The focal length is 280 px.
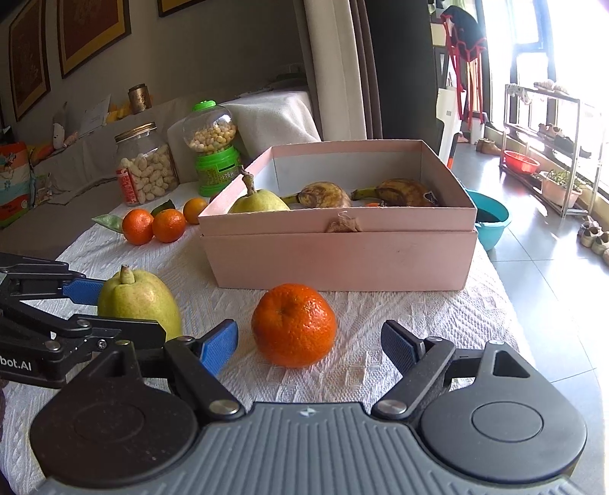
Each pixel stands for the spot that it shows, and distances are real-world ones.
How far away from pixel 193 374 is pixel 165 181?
50.6 cm

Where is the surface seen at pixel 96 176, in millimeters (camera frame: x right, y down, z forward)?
(-1168, -442, 1201)

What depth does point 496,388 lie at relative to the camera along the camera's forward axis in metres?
0.052

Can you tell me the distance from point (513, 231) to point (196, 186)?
1.448m

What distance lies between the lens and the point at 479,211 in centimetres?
120.7

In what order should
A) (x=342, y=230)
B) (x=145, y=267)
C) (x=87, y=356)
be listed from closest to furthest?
1. (x=87, y=356)
2. (x=342, y=230)
3. (x=145, y=267)

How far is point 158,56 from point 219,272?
59.73 inches

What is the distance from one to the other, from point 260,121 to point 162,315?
34.0cm

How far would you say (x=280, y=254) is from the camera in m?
0.202

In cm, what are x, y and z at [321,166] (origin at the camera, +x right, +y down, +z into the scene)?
(1.8, -11.5, 35.1)

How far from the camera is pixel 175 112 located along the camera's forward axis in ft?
3.309

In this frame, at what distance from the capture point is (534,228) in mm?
1185

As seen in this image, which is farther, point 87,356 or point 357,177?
point 357,177

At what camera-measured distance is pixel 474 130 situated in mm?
2597

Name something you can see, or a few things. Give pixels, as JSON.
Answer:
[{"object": "glass jar", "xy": [146, 169]}]

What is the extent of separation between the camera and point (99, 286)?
0.159m

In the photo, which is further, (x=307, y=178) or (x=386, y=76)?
(x=386, y=76)

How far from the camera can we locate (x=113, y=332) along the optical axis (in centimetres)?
11.7
